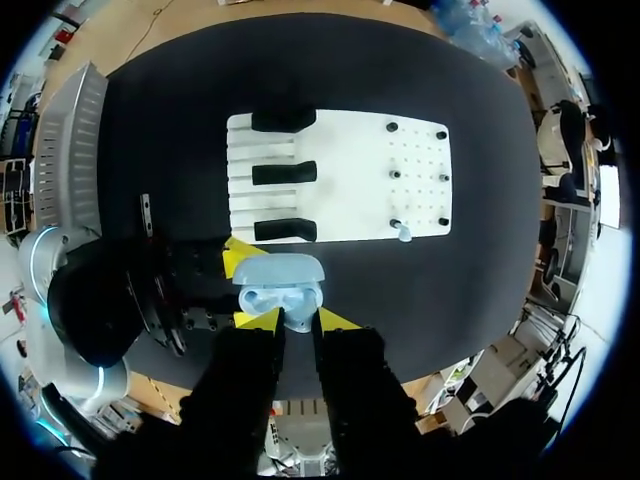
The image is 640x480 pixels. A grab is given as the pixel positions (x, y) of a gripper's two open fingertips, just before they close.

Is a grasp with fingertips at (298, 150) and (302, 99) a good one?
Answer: Yes

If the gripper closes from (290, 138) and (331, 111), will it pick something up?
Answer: No

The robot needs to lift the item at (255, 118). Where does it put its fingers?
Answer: [[283, 142], [284, 106]]

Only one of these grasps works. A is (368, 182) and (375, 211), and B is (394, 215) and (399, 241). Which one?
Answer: B

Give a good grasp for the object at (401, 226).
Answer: [[383, 229], [409, 227]]

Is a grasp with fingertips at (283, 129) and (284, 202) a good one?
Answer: No

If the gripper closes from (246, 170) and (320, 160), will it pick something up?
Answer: Yes

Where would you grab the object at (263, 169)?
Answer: [[283, 155], [284, 193]]

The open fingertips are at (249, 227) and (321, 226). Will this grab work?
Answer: Yes

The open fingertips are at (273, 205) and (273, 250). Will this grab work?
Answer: Yes

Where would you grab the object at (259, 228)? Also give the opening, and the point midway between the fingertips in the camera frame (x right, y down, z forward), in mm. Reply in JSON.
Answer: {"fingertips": [[284, 208], [285, 246]], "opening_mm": 43, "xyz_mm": [-25, -7, 235]}

